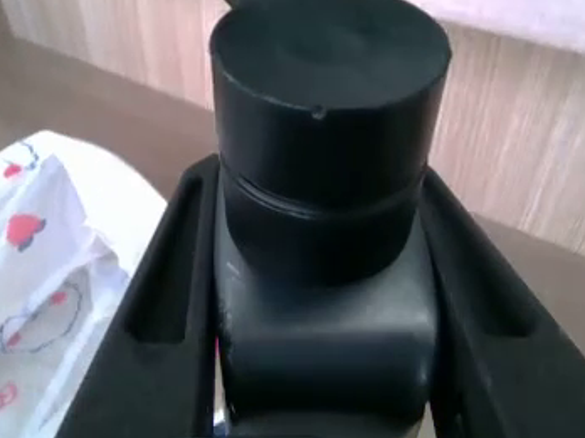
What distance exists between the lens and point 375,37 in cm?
7.5

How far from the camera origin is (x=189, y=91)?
2.096 ft

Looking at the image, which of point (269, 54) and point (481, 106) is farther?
point (481, 106)

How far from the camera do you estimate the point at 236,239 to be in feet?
0.287

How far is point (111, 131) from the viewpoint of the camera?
0.606 metres

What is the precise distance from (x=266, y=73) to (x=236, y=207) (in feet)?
0.073

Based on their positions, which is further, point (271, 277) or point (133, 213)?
point (133, 213)

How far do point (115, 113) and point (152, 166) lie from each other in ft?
0.403

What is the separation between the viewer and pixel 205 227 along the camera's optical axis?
0.098 meters

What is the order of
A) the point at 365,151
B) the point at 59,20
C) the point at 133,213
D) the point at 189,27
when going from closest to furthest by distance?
the point at 365,151, the point at 133,213, the point at 189,27, the point at 59,20

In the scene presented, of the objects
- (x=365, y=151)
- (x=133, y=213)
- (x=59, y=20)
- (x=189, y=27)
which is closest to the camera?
(x=365, y=151)

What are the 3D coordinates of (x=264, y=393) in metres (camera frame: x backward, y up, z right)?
(-0.085, -0.027, -0.004)

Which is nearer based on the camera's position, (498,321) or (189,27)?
(498,321)

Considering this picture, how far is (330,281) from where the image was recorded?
85 mm

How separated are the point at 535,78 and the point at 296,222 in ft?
1.324

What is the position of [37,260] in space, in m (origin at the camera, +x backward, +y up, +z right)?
(-0.415, -0.032, -0.197)

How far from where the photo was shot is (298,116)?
0.064 m

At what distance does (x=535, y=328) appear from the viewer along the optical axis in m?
0.081

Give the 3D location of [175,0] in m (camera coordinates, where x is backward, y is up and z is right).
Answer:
(-0.577, 0.236, -0.126)

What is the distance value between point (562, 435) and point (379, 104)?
45 millimetres

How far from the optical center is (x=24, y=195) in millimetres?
385

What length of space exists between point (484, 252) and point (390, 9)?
0.043 metres
